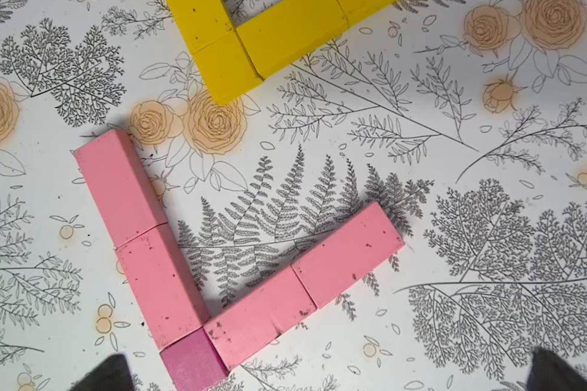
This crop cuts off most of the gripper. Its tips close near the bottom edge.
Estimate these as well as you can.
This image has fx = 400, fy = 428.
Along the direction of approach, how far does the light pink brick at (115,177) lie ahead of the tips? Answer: approximately 0.143 m
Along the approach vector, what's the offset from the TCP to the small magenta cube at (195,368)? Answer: approximately 0.090 m
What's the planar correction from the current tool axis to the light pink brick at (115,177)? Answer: left: 0.127 m, then down: 0.034 m
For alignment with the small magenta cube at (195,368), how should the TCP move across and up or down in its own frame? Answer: left: 0.077 m, then down: 0.122 m
